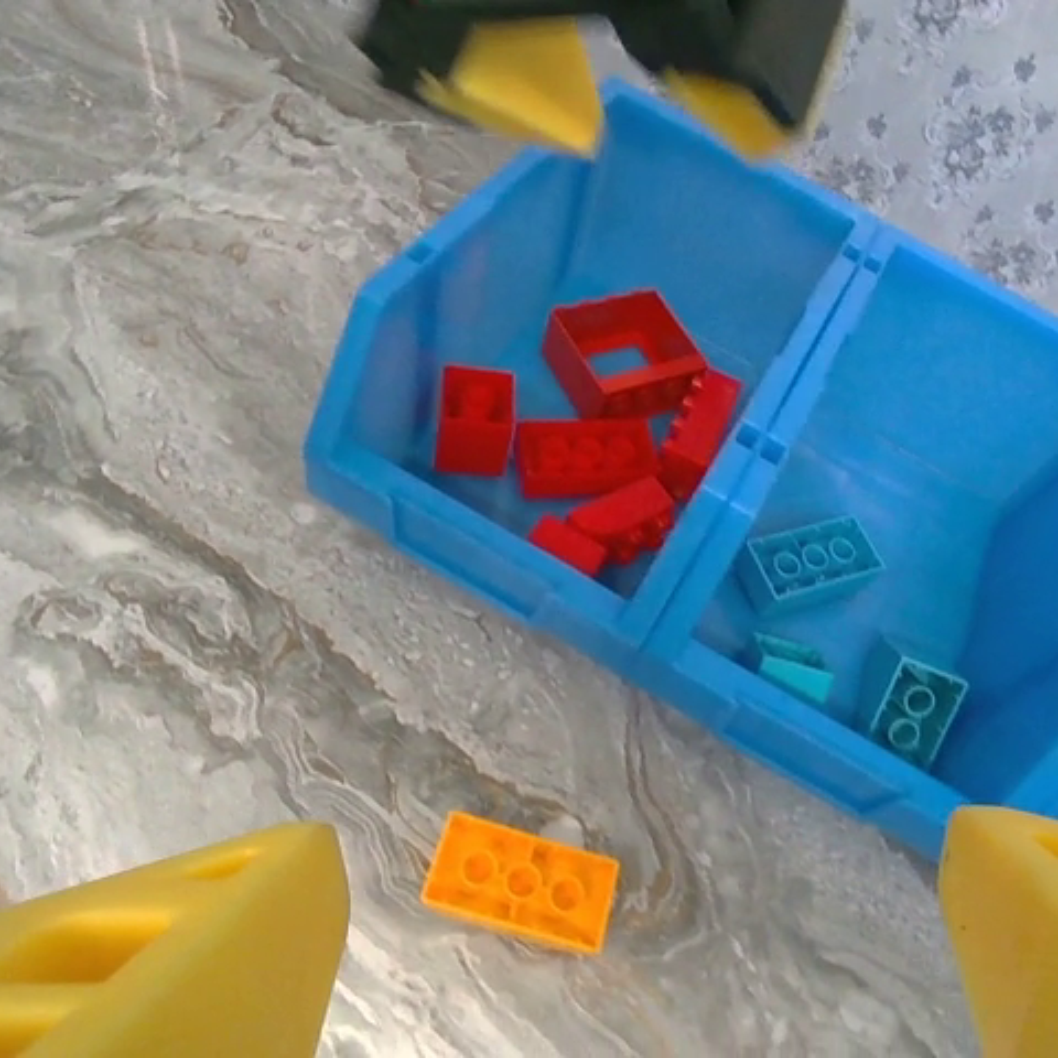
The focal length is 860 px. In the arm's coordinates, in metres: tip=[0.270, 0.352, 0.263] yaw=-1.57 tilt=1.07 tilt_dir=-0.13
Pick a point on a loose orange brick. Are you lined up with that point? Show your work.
Loose orange brick: at (519, 880)
Spot straight below the gripper: (474, 1045)
Gap right in the image ≈ 0.010 m
Gap up in the image ≈ 0.049 m
Image right, in the arm's axes = (cos(yaw), sin(yaw)) = (cos(-1.57), sin(-1.57)) = (0.001, -1.000)
Image up, in the arm's axes = (-sin(yaw), cos(yaw)) = (1.000, 0.001)
Move = gap right * image right + gap up * image up = 0.010 * (0.001, -1.000) + 0.049 * (1.000, 0.001) = (0.049, -0.010) m
Goal = tip + move = (0.270, 0.352) + (0.049, -0.010) = (0.319, 0.342) m
Distance to move = sqrt(0.049^2 + (-0.010)^2) = 0.050 m
Lined up (within 0.02 m)? 0.050 >= 0.02, so no
